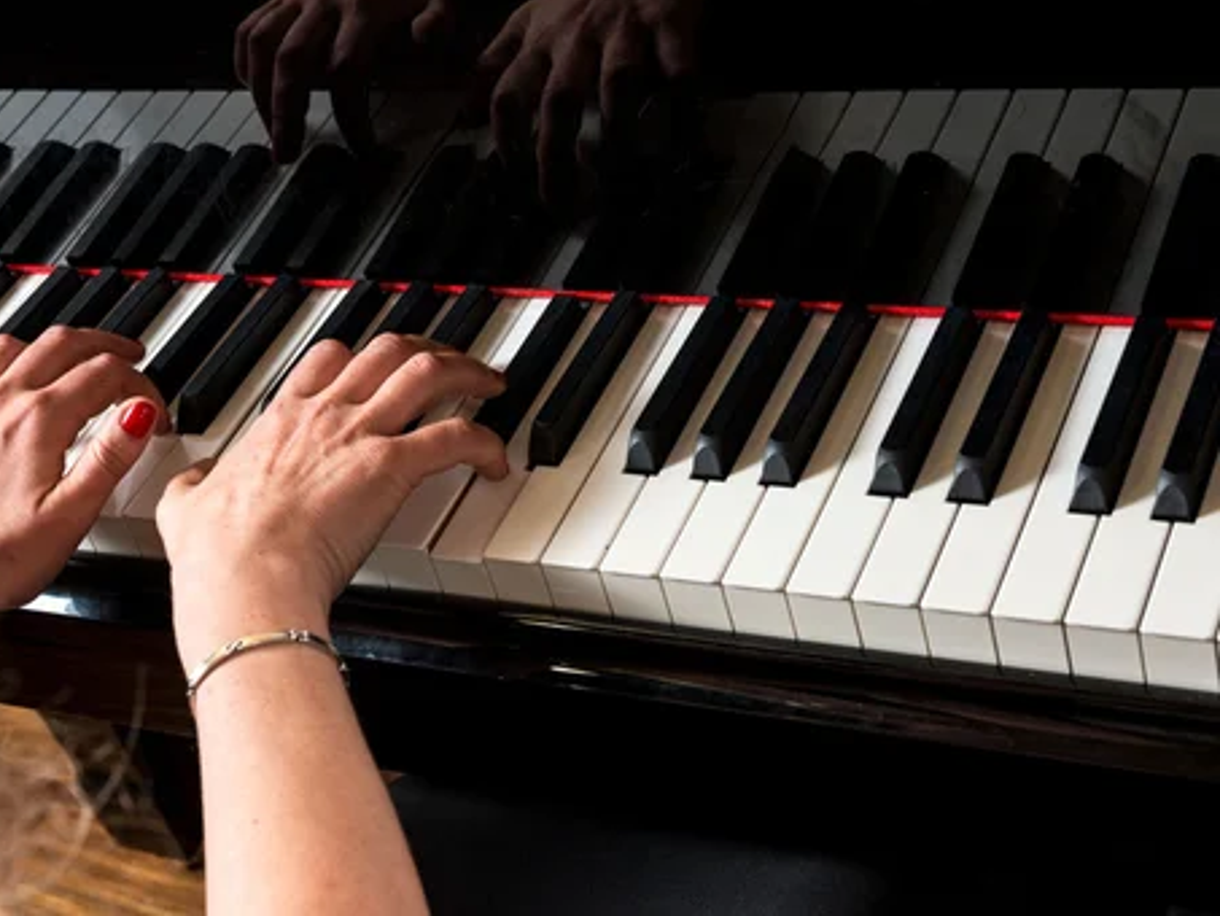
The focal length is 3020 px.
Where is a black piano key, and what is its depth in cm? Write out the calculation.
Location: (1121, 418)
Edges: (1086, 513), (1159, 319)
Size in the image = sqrt((1159 - 1086)^2 + (513 - 319)^2) = 207 px
Real size ≈ 7.1 cm
Distance = focal length * real size / size in the image = 3020 * 7.1 / 207 = 103.6 cm
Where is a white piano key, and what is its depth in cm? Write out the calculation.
Location: (1129, 540)
Edges: (1092, 677), (1186, 332)
Size in the image = sqrt((1186 - 1092)^2 + (677 - 332)^2) = 358 px
Real size ≈ 11.7 cm
Distance = focal length * real size / size in the image = 3020 * 11.7 / 358 = 98.7 cm
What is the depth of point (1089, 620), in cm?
98.0
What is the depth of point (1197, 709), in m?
0.985
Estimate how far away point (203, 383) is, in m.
1.199
